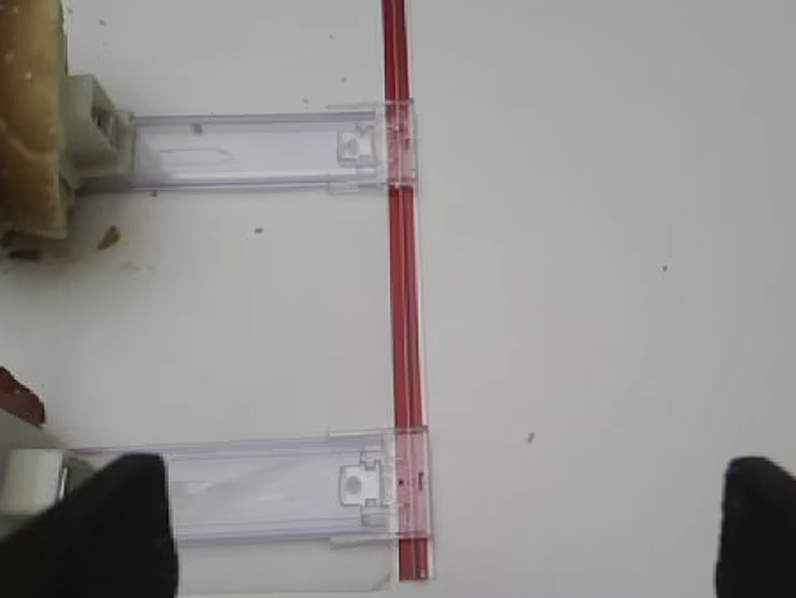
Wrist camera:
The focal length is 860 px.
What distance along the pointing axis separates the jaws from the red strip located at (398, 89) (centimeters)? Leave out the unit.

27.5

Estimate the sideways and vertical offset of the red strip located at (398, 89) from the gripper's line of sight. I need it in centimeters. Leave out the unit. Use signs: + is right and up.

(-1.9, +1.5)

